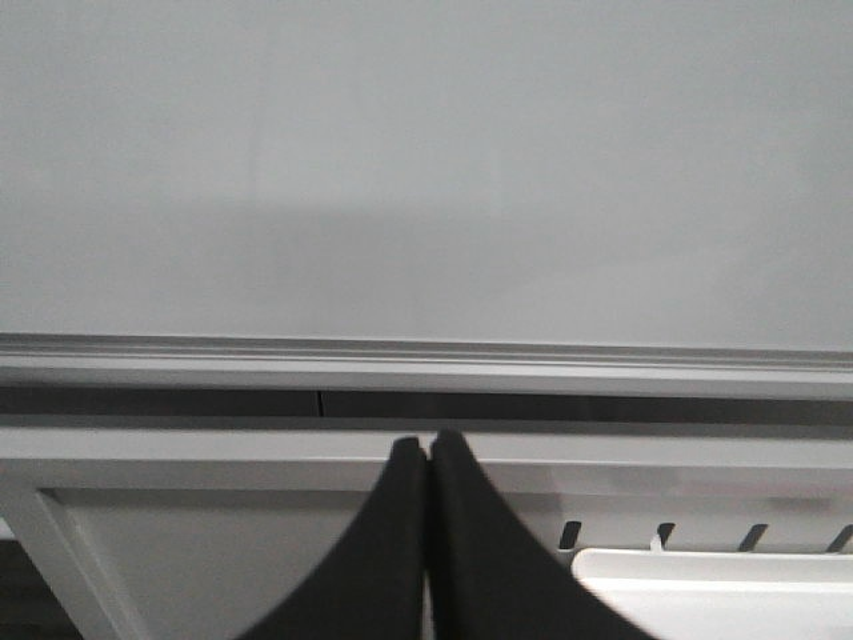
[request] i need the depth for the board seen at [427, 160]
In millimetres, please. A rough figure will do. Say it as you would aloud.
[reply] Two hundred four millimetres
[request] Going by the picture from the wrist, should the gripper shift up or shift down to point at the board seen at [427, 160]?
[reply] Up
